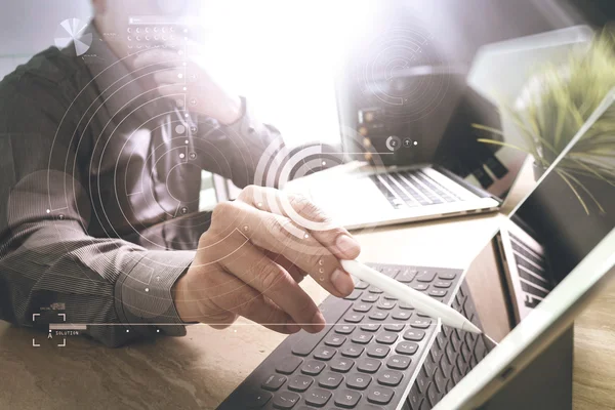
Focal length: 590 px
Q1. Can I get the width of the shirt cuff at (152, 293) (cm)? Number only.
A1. 5.7

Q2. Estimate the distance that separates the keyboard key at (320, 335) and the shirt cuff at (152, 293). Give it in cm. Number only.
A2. 16.3

